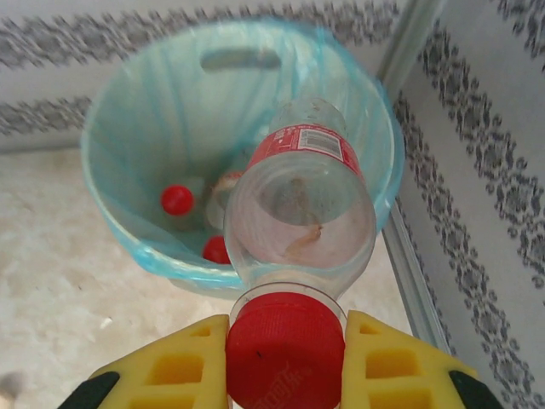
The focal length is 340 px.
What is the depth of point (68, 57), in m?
0.47
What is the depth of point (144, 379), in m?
0.06
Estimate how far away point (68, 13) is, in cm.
41.8
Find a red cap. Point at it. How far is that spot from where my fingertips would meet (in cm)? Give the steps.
Where the fingertips would meet: at (274, 334), depth ≈ 9.3 cm
Red cap: at (284, 348), depth ≈ 7.1 cm
Ahead = object depth − fingertip depth = 7.1 − 9.3 = -2.2 cm
Right of the fingertips ≈ 0.2 cm
Down from the fingertips ≈ -0.5 cm
Distance = √(ahead² + right² + down²) = √((-2.2)² + 0.2² + (-0.5)²) = 2.3 cm
